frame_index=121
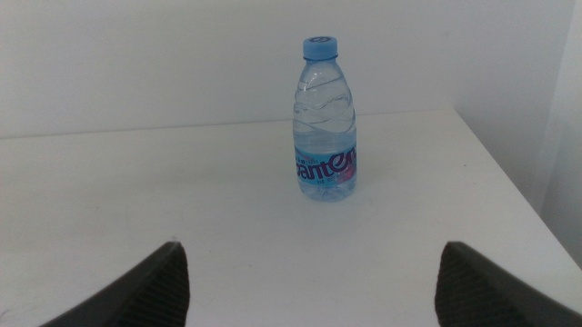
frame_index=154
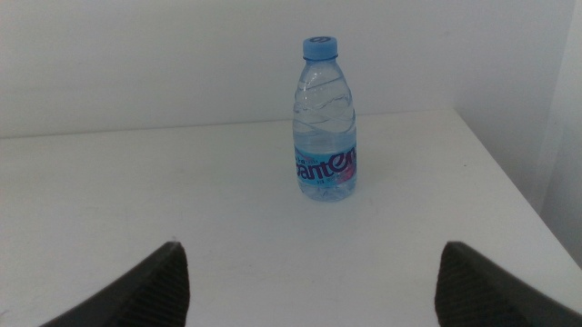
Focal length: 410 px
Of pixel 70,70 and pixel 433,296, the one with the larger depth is pixel 70,70.
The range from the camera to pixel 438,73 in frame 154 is 61 cm.
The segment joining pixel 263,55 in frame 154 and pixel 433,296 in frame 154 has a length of 41 cm.
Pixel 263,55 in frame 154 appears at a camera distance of 60 cm.
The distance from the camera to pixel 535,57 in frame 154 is 59 cm.
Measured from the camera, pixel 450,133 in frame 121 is 56 cm away.
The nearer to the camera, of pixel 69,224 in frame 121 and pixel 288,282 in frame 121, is pixel 288,282 in frame 121.
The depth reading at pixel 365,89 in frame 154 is 62 cm.
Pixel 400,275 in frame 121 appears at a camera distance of 34 cm.
